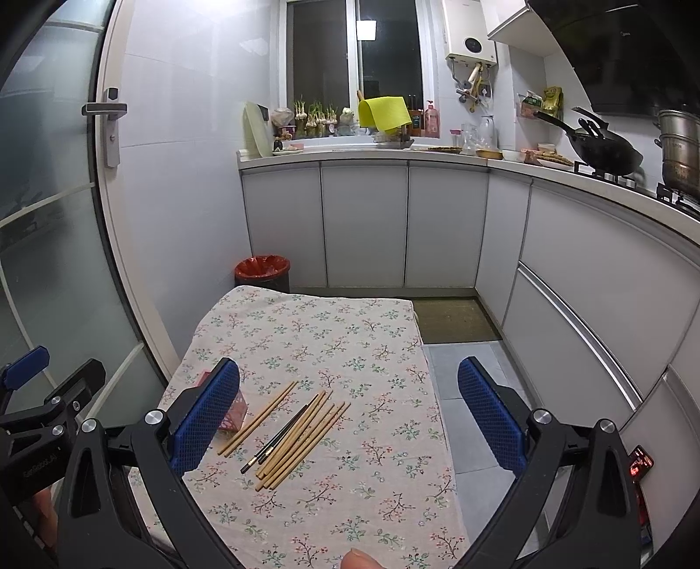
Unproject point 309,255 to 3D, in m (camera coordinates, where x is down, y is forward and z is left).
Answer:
(-0.153, 1.350, 0.207)

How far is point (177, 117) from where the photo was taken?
0.64 metres

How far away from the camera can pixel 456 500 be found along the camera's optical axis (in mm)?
296

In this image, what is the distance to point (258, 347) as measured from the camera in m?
0.67

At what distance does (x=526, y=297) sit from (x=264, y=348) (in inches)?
35.30

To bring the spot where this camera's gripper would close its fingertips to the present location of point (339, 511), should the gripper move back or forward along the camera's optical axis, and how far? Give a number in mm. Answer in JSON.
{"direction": "forward", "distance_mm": 176}

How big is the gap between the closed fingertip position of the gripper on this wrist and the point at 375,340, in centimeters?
56.9

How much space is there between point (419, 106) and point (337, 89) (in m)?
0.57

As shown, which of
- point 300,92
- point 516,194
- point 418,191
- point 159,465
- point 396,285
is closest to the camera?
point 159,465

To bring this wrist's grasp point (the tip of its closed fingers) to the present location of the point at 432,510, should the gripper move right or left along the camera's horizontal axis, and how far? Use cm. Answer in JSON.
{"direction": "right", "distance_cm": 12.5}

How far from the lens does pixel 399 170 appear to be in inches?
44.42

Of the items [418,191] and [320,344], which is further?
[418,191]

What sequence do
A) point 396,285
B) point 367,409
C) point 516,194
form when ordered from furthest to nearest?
point 396,285 > point 516,194 > point 367,409

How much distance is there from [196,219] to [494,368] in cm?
129.7

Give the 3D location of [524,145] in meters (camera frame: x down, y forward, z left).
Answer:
(-0.817, 1.168, -1.016)

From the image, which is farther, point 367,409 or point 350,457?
point 367,409

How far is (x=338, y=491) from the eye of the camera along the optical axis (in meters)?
0.34

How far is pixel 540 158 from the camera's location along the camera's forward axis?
0.96 m

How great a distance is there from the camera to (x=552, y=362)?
0.65 m

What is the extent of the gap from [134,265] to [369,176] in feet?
3.29

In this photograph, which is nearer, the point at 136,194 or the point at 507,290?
the point at 136,194

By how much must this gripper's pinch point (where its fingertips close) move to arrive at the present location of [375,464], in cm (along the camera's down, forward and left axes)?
(26.4, 25.3, -4.1)

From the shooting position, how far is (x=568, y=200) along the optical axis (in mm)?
551

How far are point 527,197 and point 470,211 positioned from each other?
406mm

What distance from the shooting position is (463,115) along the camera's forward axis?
54.88 inches

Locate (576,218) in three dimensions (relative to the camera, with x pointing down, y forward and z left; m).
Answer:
(-0.185, 0.528, -0.623)

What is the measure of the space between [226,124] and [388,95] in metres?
1.15
